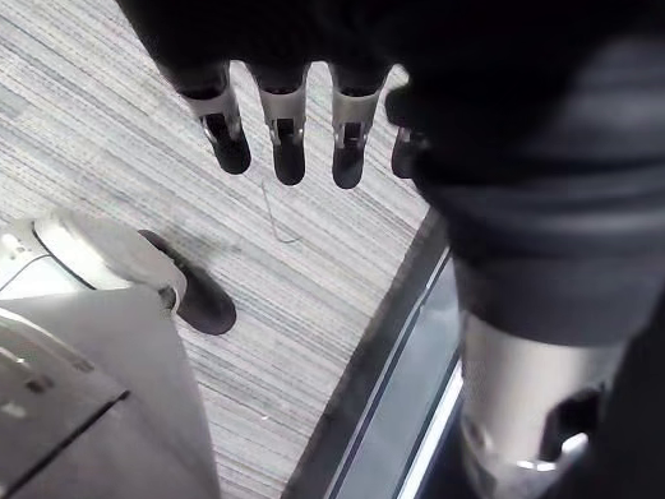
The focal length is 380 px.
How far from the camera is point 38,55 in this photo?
53.6cm

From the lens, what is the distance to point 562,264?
66 mm

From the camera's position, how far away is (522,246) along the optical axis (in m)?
0.07

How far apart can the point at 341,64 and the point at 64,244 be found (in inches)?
7.61

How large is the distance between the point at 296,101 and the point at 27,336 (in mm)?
114

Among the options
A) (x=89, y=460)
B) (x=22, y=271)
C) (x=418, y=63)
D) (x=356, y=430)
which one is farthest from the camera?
(x=356, y=430)

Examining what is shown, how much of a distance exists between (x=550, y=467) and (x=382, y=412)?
1.411 feet

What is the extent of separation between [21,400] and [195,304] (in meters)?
0.49

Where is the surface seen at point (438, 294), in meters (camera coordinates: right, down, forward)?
(0.149, 0.063, 0.542)

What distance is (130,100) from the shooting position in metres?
0.57

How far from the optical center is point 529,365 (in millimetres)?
79

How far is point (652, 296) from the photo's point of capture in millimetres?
71

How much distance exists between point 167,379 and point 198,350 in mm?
430

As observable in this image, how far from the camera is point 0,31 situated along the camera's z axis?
1.717ft

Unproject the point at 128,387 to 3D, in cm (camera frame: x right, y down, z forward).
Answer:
(-6.7, 4.6, 12.7)

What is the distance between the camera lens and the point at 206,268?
0.58 m

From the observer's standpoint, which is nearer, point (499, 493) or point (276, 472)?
point (499, 493)

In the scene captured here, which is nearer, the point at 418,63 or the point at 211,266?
the point at 418,63

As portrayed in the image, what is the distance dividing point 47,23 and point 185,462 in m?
0.66

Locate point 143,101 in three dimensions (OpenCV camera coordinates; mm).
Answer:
(-271, -212, 573)

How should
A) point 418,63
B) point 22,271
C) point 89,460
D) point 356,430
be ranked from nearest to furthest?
point 418,63
point 89,460
point 22,271
point 356,430

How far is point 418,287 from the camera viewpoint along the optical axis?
1.865 feet

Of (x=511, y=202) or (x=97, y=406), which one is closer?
(x=511, y=202)
